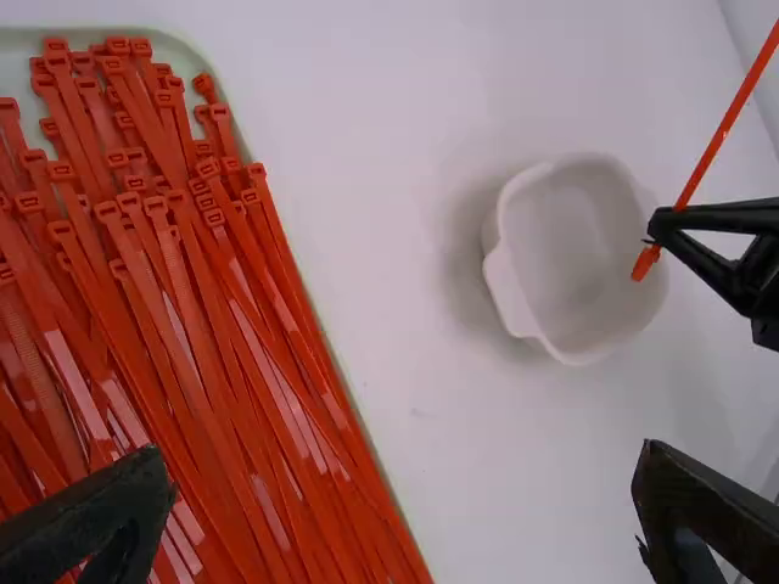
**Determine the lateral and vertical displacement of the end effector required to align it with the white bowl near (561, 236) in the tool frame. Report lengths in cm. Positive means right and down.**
(13.6, 5.9)

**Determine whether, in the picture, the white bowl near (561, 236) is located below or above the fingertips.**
above

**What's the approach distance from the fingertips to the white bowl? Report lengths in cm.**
31.3

